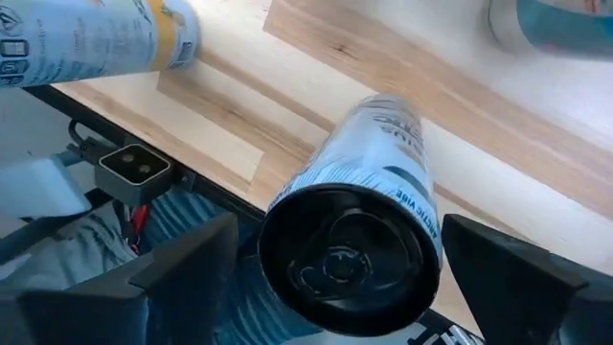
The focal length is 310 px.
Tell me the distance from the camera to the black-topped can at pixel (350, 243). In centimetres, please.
9.2 cm.
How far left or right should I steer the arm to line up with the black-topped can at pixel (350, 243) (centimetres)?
Right 0.1 cm.
